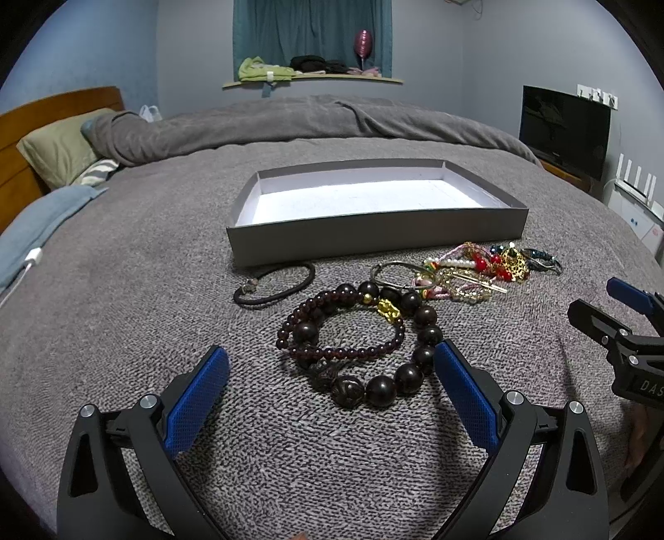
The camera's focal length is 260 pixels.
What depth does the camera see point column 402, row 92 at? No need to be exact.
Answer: 1897 mm
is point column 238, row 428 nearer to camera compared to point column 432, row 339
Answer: yes
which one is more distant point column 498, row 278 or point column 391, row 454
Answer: point column 498, row 278
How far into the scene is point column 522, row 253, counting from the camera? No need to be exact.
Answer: 193 mm
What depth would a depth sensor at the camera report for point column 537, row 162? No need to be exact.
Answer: 735 mm
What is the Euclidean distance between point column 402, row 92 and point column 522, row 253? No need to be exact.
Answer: 2445 mm
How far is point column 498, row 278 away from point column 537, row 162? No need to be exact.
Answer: 1034 mm
